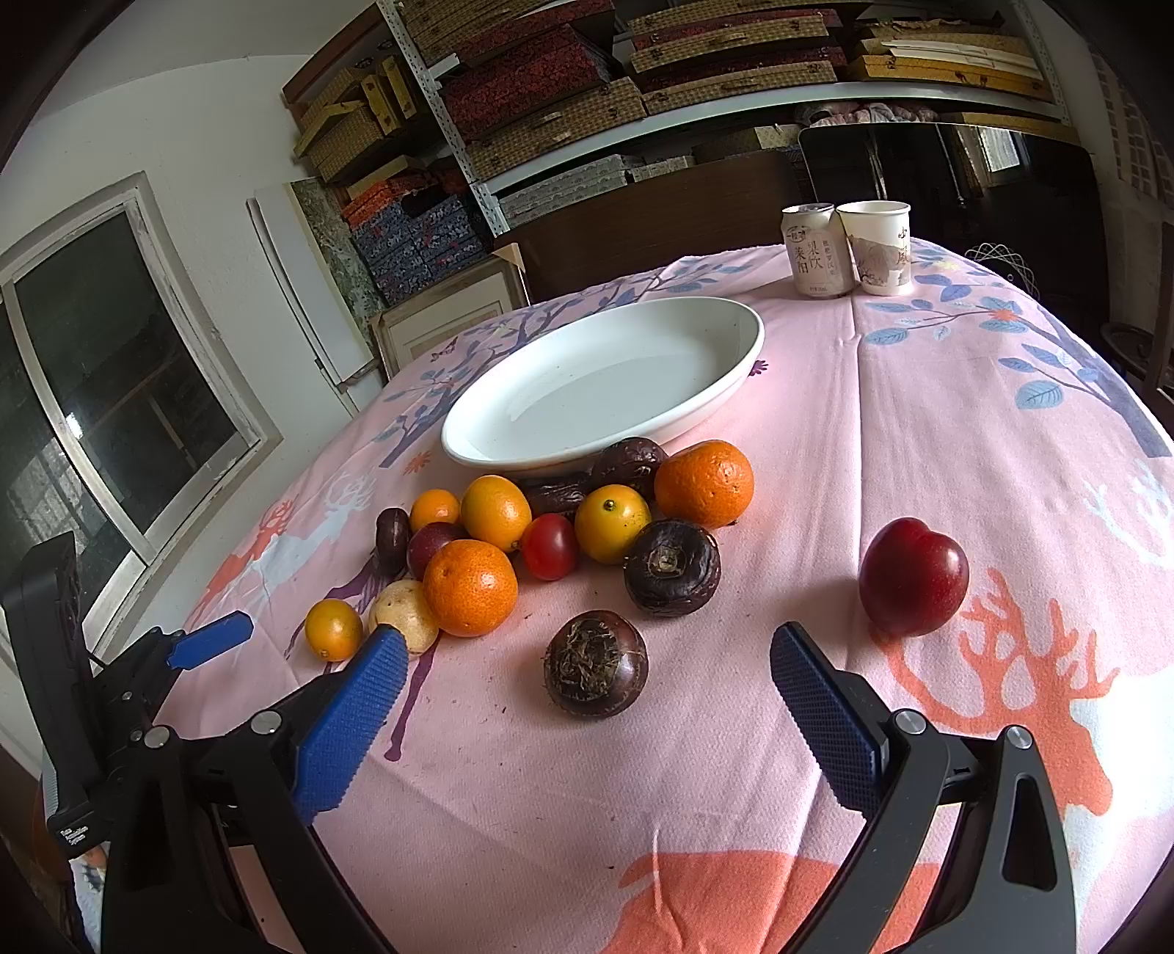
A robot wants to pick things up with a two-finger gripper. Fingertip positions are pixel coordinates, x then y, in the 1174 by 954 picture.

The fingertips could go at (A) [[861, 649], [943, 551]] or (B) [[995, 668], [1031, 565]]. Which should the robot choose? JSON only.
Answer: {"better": "A", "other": "misses"}

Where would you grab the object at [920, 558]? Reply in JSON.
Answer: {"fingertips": [[842, 594], [974, 587]]}

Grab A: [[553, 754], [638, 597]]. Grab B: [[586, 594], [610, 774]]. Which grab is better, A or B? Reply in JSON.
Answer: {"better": "B", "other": "blocked"}

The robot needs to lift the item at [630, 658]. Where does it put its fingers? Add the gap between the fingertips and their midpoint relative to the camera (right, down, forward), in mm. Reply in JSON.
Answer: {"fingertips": [[540, 647], [671, 696]], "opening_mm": 62, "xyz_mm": [4, 64, 163]}

